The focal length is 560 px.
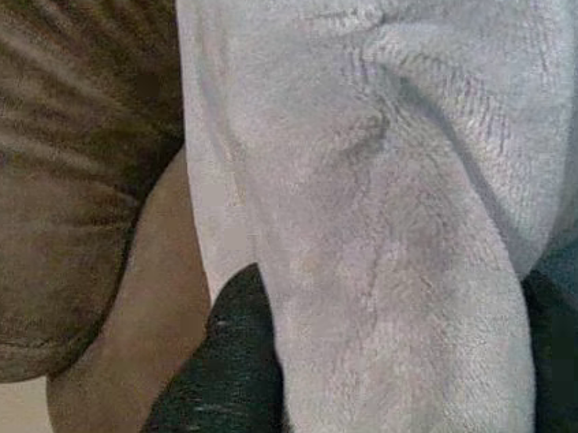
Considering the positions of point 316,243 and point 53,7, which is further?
point 53,7

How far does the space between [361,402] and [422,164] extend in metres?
0.027

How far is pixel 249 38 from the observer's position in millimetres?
70

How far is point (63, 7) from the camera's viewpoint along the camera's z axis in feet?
1.758

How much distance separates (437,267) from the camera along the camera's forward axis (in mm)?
59

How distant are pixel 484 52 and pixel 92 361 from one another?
58.1cm

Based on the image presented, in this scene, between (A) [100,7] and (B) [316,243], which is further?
(A) [100,7]

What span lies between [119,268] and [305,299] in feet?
1.876

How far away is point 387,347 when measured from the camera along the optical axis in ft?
0.196

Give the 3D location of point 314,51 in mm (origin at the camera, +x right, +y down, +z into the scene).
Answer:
(3, -19, 64)

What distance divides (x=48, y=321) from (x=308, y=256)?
21.13 inches

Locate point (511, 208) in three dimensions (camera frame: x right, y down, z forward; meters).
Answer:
(0.026, -0.001, 0.064)

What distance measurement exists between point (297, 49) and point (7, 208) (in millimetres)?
526

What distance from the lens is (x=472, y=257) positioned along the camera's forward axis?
0.194 ft

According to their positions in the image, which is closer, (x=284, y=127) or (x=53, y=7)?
(x=284, y=127)

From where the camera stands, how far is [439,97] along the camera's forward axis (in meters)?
0.061

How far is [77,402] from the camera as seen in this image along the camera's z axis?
0.564 meters

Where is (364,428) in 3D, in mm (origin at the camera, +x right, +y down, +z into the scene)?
(8, 23, 59)

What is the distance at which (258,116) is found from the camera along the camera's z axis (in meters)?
0.068

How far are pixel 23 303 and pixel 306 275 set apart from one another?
523 mm

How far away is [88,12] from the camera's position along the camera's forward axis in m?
0.543
